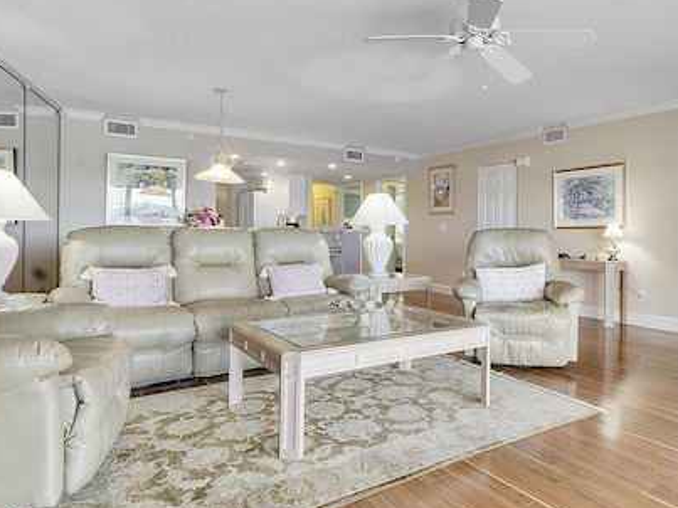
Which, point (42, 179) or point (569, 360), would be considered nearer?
point (569, 360)

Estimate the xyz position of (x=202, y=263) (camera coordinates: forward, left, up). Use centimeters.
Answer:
(391, 102, -5)

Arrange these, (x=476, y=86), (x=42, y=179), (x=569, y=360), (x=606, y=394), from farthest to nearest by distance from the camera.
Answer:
(x=42, y=179), (x=476, y=86), (x=569, y=360), (x=606, y=394)

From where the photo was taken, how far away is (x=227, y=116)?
19.1ft

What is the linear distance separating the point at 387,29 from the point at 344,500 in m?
2.69

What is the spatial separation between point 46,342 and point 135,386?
5.54 ft

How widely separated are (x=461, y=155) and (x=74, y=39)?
5.26 m

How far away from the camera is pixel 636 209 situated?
4797 millimetres

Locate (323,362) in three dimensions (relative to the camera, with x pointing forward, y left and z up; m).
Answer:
(2.23, 0.05, -0.48)

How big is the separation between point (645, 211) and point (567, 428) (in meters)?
3.43

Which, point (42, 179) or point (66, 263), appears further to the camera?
point (42, 179)

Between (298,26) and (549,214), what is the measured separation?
4139 millimetres

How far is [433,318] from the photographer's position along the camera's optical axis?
2925mm

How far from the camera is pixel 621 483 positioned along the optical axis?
1864 mm

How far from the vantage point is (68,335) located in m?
2.36

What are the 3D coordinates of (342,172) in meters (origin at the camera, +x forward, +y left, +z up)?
(8.68, -0.11, 1.51)

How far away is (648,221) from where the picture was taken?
470cm

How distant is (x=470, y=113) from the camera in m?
5.20

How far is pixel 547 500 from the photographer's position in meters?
1.79

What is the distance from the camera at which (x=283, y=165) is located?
7.84 metres

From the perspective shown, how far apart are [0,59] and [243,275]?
2550mm

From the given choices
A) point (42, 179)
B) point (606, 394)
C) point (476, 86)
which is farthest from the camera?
point (42, 179)
